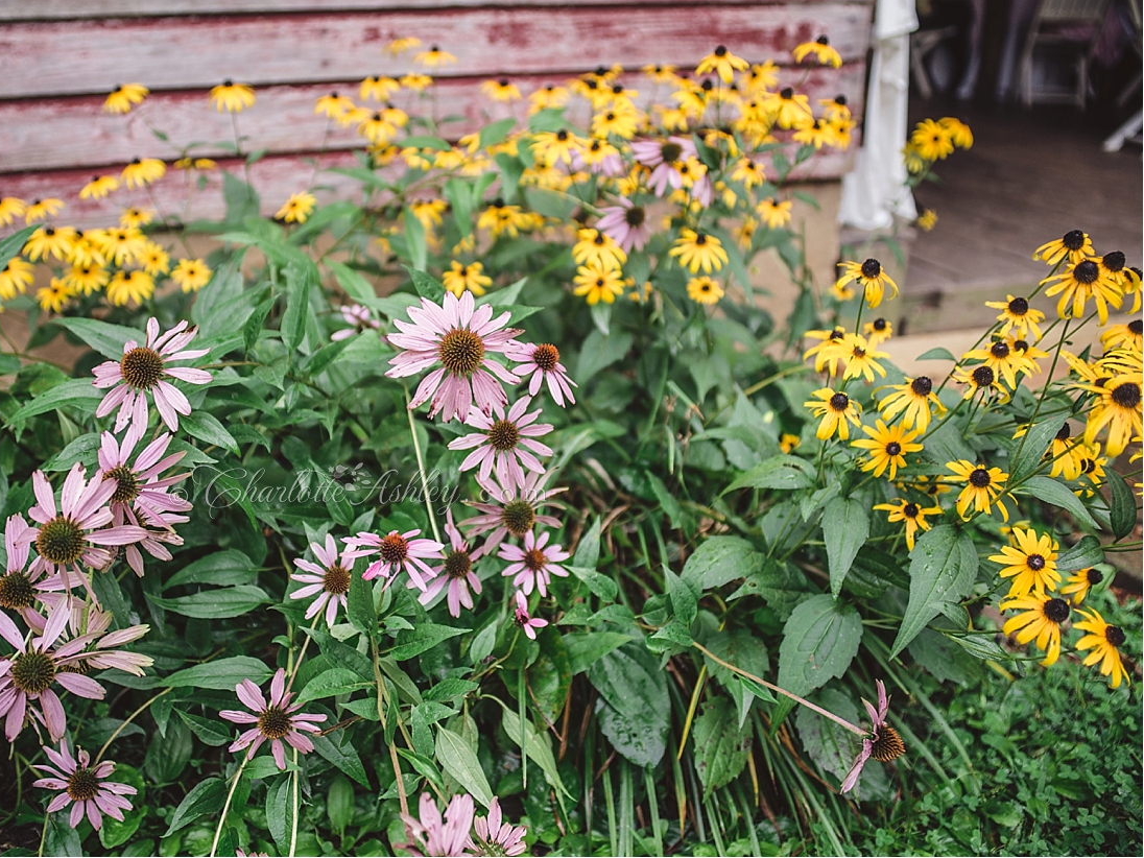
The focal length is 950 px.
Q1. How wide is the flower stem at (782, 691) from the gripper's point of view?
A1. 3 mm.

